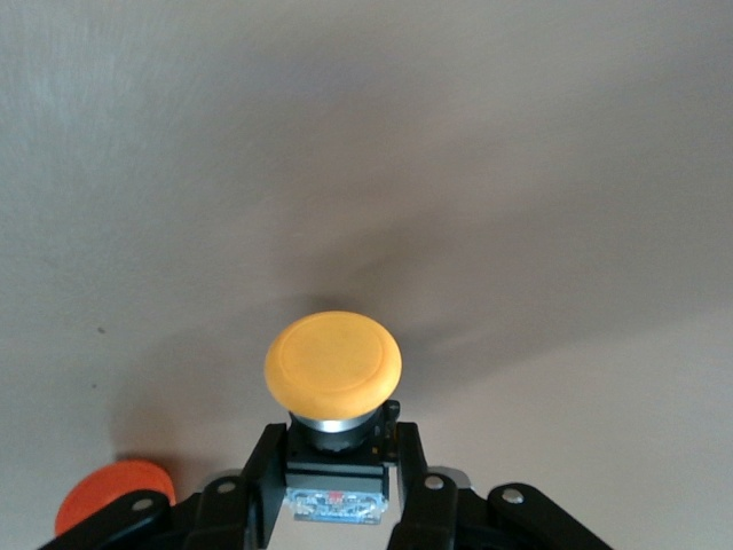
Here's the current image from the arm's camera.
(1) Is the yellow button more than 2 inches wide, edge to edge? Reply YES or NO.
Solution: NO
